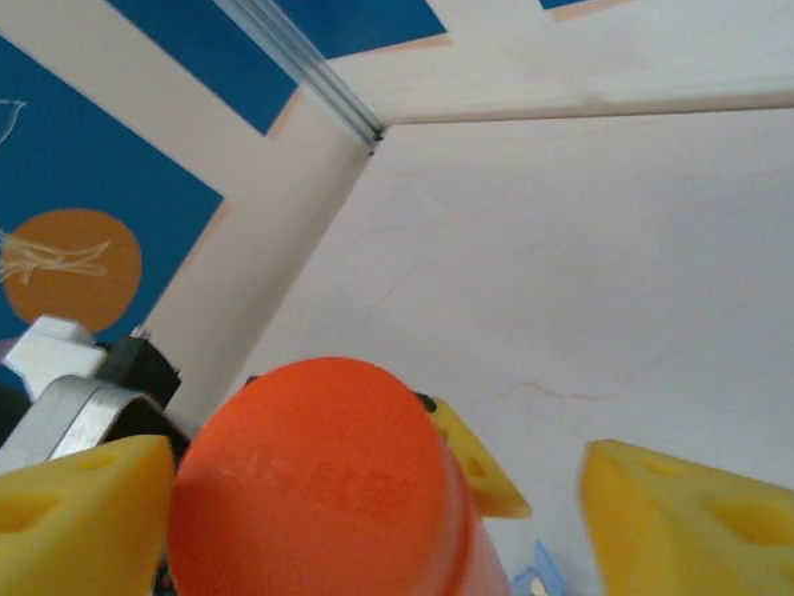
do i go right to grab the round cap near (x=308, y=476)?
no
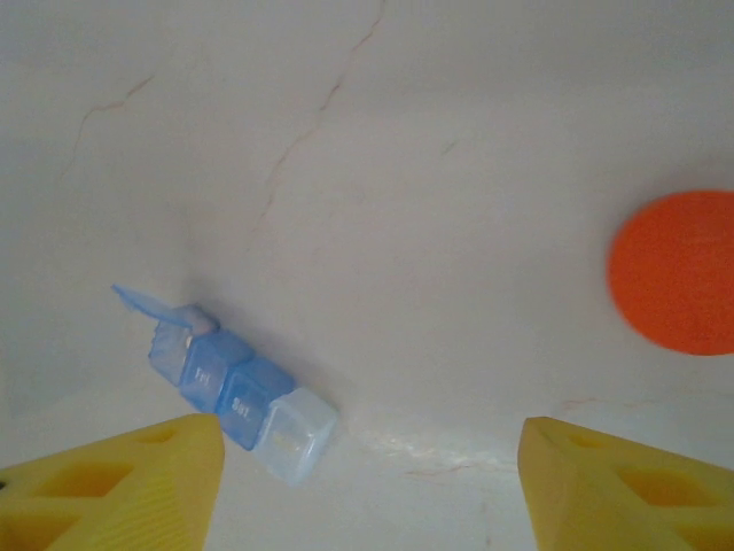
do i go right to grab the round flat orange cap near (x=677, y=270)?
yes
